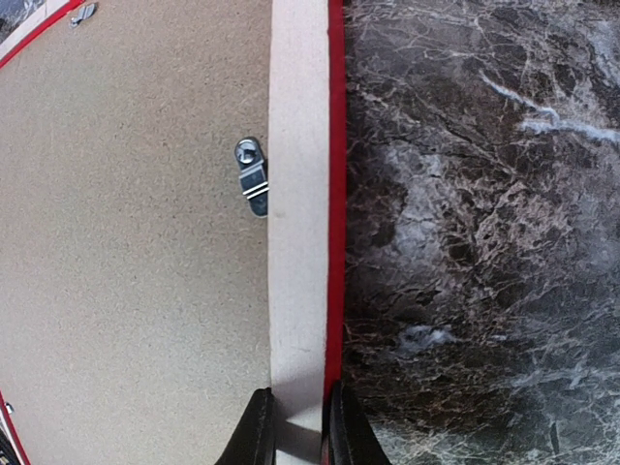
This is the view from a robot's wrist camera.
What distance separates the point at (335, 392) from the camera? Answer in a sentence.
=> The depth is 0.087 m.
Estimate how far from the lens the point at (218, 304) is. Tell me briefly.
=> Depth: 0.107 m.
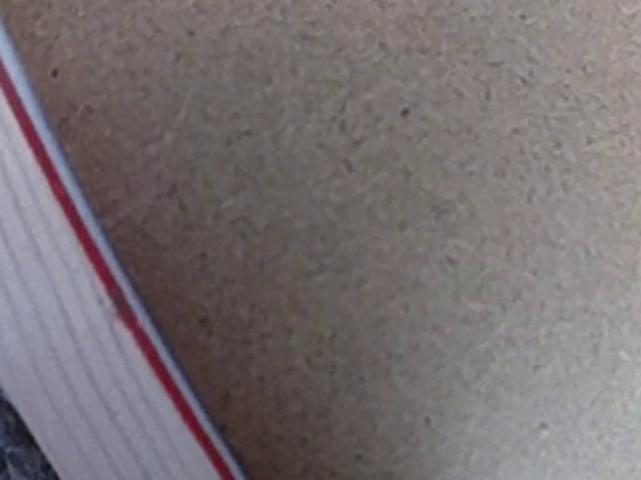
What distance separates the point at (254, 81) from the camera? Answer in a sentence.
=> The depth is 0.081 m.
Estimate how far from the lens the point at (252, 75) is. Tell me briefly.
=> Depth: 0.081 m.
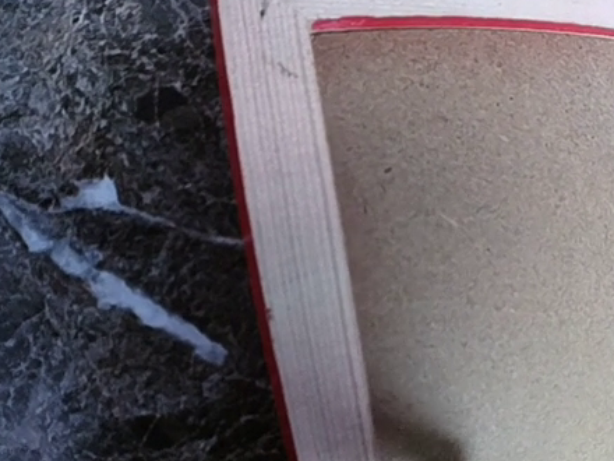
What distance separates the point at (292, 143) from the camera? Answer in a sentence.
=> The depth is 0.084 m.
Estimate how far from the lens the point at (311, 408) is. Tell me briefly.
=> Depth: 0.085 m.
